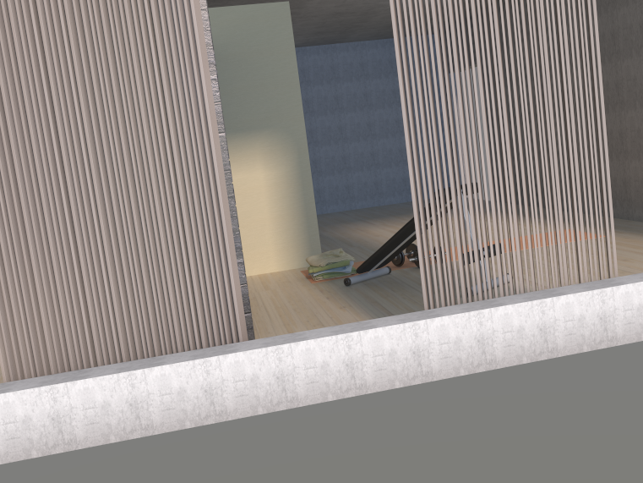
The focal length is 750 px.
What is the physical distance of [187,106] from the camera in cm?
353

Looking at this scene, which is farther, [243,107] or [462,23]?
[243,107]

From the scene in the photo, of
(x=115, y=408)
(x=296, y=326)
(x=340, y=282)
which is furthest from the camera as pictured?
(x=340, y=282)

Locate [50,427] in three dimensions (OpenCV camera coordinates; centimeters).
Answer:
(-119, 82, 338)

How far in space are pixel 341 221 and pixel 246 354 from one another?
768 centimetres

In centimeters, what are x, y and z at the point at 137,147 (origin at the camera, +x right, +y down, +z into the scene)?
(-85, -44, 352)

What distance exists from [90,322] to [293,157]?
3883 millimetres

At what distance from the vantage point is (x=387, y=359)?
11.8 feet

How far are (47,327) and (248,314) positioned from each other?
1.08 meters

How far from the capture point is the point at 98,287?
3554 millimetres

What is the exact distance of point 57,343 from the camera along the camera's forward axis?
140 inches

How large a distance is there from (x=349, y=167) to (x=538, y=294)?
8965 millimetres

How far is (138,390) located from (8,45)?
1638mm

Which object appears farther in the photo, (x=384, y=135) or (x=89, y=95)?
(x=384, y=135)

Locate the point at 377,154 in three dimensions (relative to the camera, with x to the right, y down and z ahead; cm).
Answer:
(95, -148, 1267)

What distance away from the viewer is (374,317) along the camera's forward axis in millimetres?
4896

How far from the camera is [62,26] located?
11.2ft

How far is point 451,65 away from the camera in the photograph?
3713 millimetres

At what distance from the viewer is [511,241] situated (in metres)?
3.86

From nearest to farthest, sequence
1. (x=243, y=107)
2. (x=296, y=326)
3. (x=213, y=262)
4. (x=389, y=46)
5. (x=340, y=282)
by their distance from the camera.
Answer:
(x=213, y=262) → (x=296, y=326) → (x=340, y=282) → (x=243, y=107) → (x=389, y=46)

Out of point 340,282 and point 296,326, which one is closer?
point 296,326

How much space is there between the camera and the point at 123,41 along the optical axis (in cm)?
348

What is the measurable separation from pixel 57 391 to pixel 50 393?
33 millimetres
